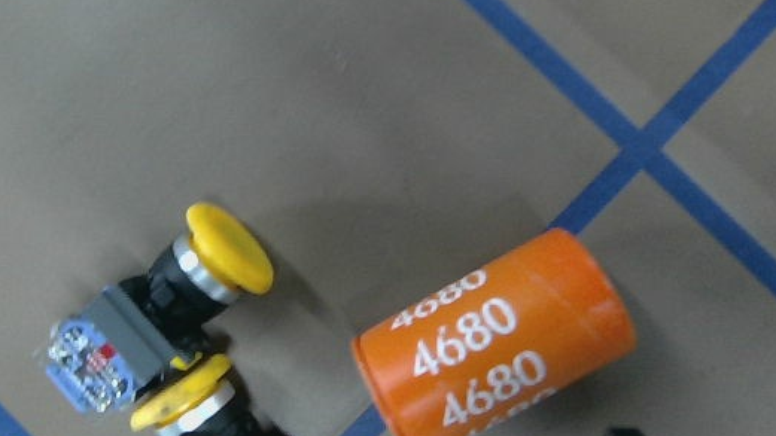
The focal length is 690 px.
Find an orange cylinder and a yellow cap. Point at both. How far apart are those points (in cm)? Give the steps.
Orange cylinder: pixel (536, 320), depth ~ 20.7 cm
Yellow cap: pixel (225, 246), depth ~ 22.3 cm
Offset in the image plane ~ 9.9 cm
Depth offset = 22.3 - 20.7 = 1.6 cm
Straight-line distance = sqrt(offset in the image plane**2 + depth offset**2) = sqrt(9.9**2 + 1.6**2) = 10.0 cm
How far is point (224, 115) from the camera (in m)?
0.257
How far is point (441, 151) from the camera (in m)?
0.254
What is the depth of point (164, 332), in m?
0.229
